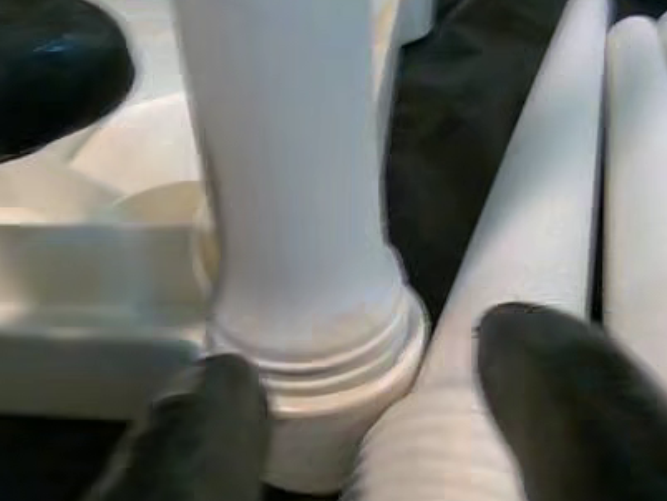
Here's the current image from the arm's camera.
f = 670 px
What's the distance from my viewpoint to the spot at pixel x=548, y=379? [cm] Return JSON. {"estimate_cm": 7.7}
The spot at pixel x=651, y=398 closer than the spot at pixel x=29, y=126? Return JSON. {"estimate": true}
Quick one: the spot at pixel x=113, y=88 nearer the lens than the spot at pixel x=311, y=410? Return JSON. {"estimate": true}
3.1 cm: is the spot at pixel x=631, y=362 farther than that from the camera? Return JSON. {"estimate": true}
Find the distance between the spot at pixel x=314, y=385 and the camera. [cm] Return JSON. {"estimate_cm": 13.3}
